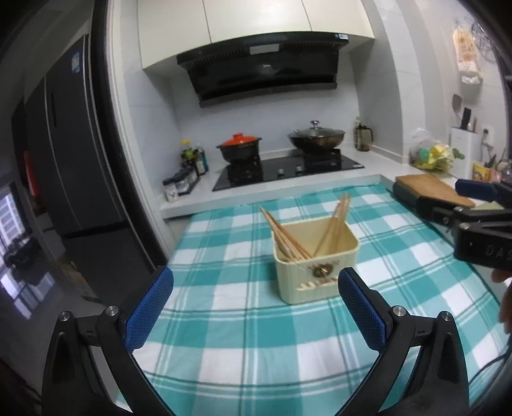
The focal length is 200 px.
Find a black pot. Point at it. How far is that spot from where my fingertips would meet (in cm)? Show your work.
Where the fingertips would meet: at (254, 263), depth ≈ 13.1 cm
Black pot: at (233, 153), depth ≈ 97.2 cm
Forward = object depth - fingertip depth = 97.2 - 13.1 = 84.1 cm
Right of the fingertips ≈ -10.4 cm
Down from the fingertips ≈ -33.0 cm
Distance = √(forward² + right² + down²) = √(84.1² + (-10.4)² + (-33.0)²) = 90.9 cm
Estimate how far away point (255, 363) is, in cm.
27.0
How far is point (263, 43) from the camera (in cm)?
68.6
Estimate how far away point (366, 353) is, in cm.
23.2
